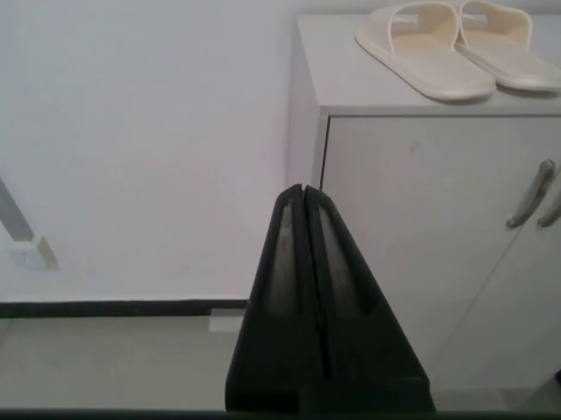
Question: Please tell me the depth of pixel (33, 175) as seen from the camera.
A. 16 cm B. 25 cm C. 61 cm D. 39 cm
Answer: C

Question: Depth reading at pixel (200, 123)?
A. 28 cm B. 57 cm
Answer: B

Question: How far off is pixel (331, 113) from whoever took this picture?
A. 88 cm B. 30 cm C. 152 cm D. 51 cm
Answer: B

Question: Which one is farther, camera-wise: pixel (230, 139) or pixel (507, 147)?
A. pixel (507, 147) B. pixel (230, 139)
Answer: B

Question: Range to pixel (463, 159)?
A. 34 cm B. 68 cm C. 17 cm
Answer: A

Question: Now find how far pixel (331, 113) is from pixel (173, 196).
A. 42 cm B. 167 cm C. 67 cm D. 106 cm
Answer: A

